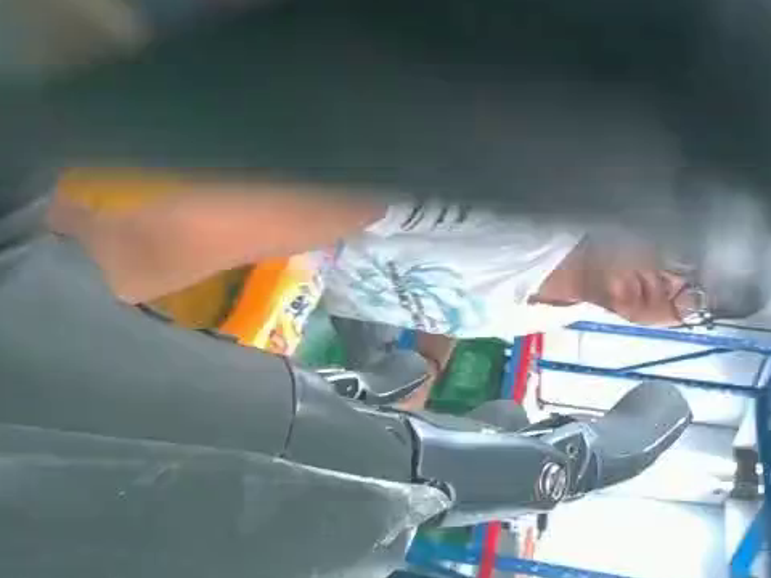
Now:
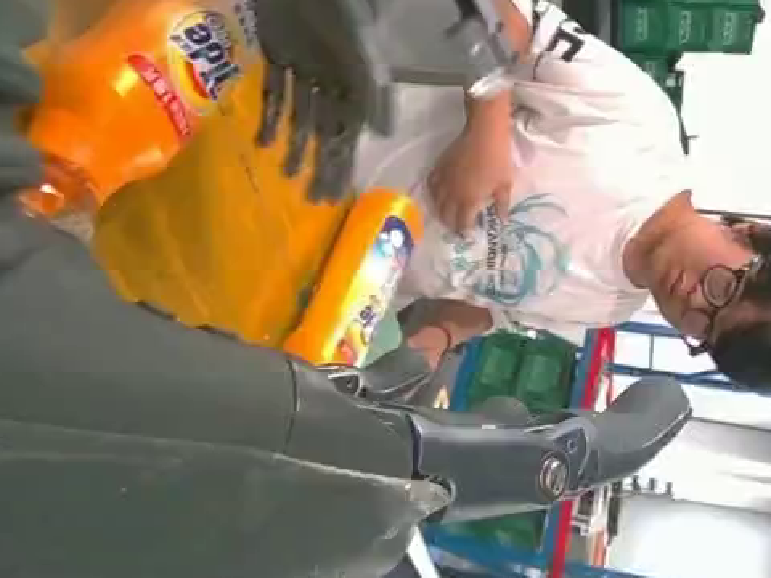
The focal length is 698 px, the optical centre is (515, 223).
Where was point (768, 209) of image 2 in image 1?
hidden
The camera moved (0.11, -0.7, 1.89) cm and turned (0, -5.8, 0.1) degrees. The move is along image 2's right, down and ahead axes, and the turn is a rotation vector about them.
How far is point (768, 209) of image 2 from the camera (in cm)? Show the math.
Match in image 1: hidden, so can't triangulate
Estimated depth ≈ 363.1 cm
